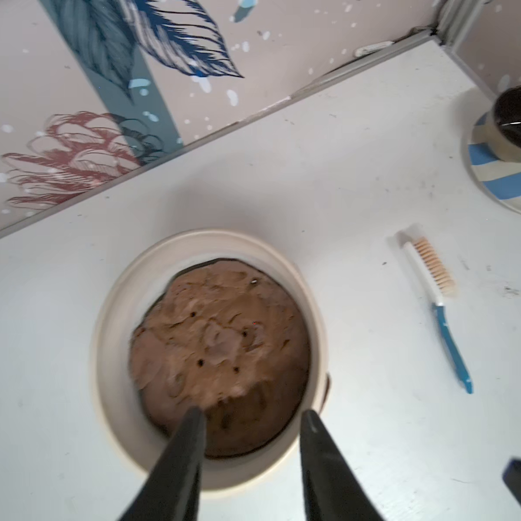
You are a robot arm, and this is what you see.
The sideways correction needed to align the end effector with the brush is 248mm right.
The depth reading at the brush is 389mm.
